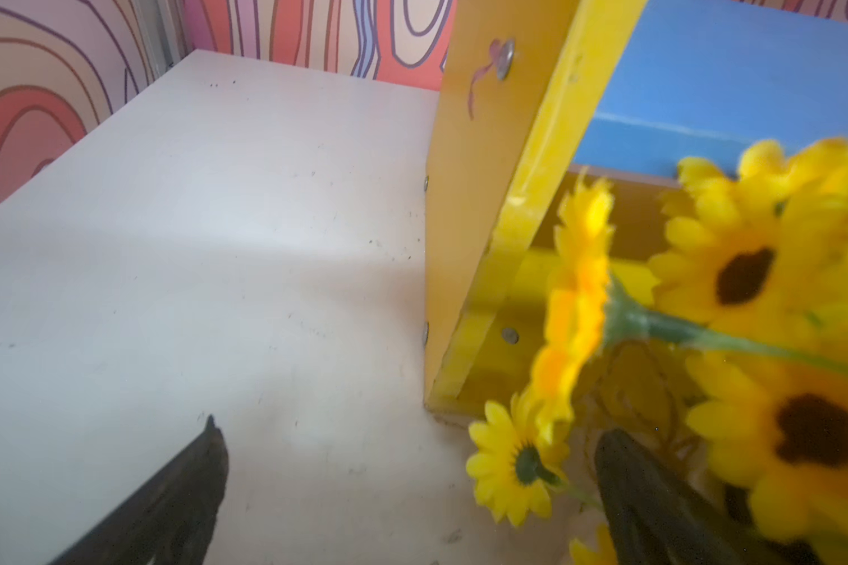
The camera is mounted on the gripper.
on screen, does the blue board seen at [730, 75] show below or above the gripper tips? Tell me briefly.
The blue board seen at [730, 75] appears above the gripper tips in the photo.

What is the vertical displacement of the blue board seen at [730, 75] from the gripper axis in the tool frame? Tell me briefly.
About 7.7 centimeters up.

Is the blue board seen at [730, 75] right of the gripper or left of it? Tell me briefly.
Right, judging by the image.

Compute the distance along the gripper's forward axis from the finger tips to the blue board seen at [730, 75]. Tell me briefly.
The blue board seen at [730, 75] is 6.3 centimeters ahead.

